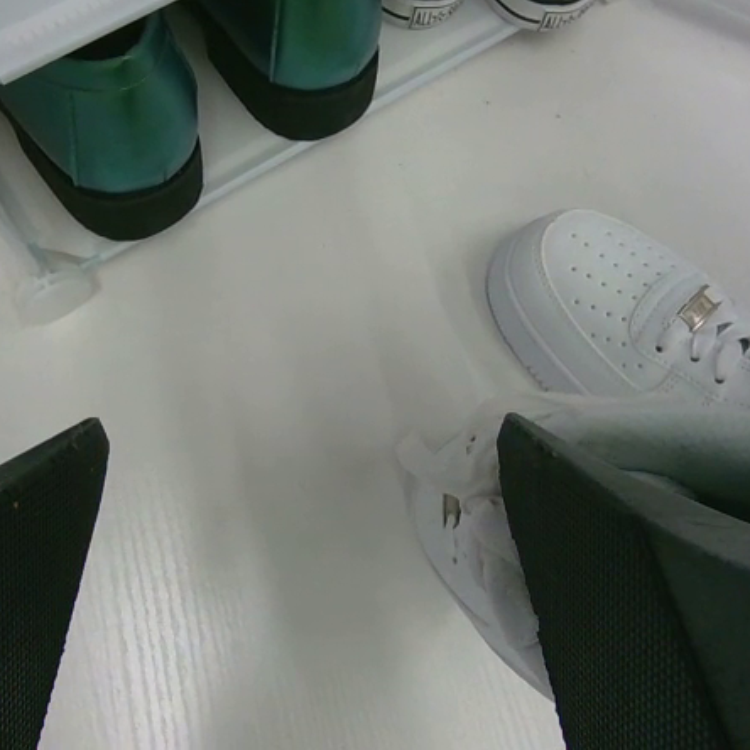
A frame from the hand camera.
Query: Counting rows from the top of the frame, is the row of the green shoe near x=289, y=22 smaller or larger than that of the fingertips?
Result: smaller
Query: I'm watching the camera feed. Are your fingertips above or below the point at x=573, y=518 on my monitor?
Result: above
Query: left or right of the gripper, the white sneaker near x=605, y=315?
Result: right
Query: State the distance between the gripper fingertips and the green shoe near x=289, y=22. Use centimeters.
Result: 22.4 centimeters
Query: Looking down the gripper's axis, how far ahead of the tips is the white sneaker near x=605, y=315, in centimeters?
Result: 12.5 centimeters
